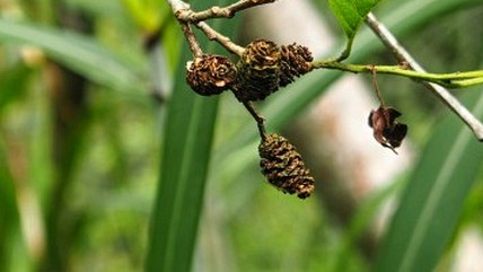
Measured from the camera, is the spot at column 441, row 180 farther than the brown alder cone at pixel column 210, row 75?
Yep
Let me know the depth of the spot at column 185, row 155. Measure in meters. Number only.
0.694
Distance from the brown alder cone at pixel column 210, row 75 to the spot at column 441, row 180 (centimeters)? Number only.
33.2
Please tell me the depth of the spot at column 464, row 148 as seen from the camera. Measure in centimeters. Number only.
76.0
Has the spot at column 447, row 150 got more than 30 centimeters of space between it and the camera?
Yep
